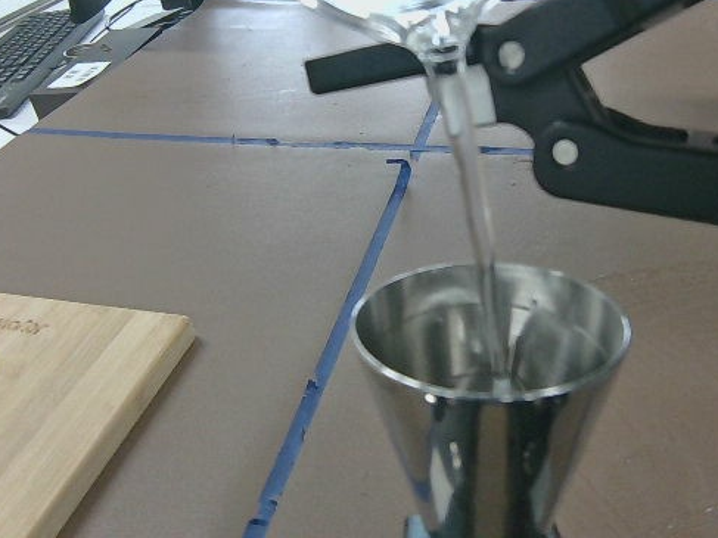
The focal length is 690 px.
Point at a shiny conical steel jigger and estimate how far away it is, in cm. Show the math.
Position in the image: (487, 453)
Endpoints: (378, 400), (602, 400)
Span in the image = 602 − 378 = 224 px
True span ≈ 5.0 cm
Distance = focal length × true span ÷ span in the image = 690 × 5.0 ÷ 224 = 15.4 cm
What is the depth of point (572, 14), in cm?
11.7
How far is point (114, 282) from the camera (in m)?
0.47
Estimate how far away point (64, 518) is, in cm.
31.7
